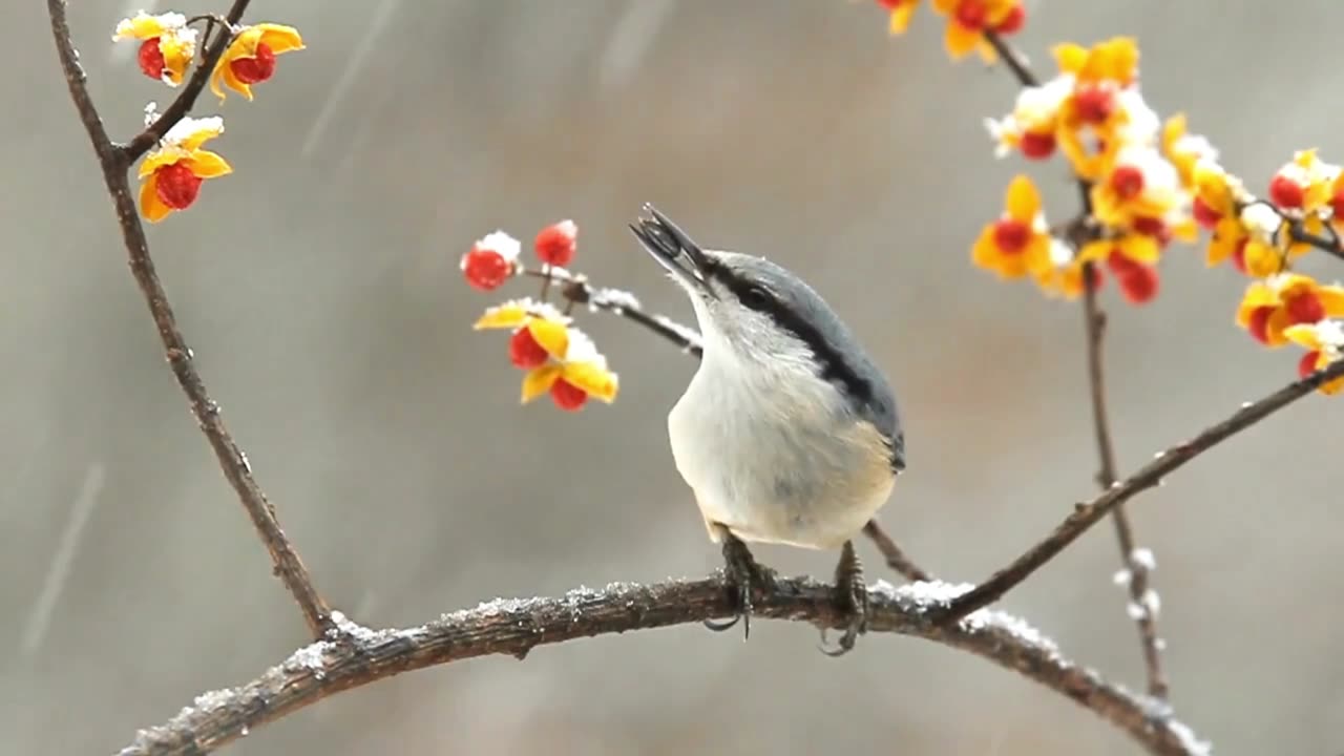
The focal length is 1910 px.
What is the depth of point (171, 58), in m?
0.317
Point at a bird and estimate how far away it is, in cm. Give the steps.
Position in the image: (778, 421)
Edge pixels: (653, 207), (851, 647)
Span in pixels = sqrt((851 - 653)^2 + (647 - 207)^2) = 482 px
Real span ≈ 10.0 cm
Depth = focal length * real span / span in pixels = 1910 * 10.0 / 482 = 39.6 cm
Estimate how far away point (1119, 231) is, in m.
0.408
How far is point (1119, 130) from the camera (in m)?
0.395
